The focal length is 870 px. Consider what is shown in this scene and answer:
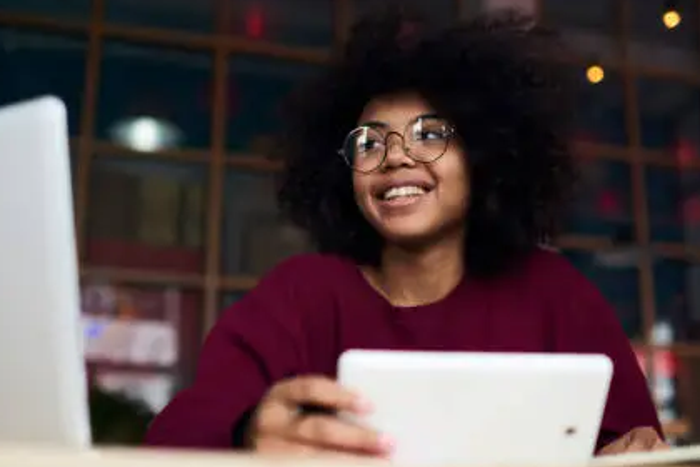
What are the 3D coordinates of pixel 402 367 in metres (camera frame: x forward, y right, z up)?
(0.56, 0.03, -0.09)

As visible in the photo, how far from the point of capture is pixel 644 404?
47.6 inches

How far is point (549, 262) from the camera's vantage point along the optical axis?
1.40 meters

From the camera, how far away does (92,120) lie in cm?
252

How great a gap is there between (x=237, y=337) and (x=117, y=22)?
5.79 ft

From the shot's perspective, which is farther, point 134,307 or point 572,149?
point 134,307

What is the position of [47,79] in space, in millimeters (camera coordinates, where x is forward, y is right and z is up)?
(2530, -886, 452)

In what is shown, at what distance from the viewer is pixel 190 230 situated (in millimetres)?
2582

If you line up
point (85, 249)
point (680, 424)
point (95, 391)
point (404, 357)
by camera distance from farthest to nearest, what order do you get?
point (680, 424) → point (85, 249) → point (95, 391) → point (404, 357)

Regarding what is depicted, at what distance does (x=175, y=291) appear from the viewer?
2509 millimetres

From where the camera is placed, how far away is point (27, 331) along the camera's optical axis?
1.41ft

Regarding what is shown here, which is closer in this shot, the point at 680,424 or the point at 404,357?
the point at 404,357

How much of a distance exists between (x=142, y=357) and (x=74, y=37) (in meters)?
0.97

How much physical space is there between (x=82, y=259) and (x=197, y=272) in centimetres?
33

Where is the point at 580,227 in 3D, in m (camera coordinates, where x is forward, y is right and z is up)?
(3.00, 0.79, 0.02)

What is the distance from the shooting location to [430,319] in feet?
4.11

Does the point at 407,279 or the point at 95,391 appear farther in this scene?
the point at 95,391

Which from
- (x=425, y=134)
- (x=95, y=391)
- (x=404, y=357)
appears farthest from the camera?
(x=95, y=391)

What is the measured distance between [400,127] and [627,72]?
2.07 meters

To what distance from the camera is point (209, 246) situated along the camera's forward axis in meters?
2.53

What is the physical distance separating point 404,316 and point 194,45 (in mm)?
1657

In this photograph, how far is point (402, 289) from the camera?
4.29 feet

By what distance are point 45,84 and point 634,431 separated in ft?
6.54
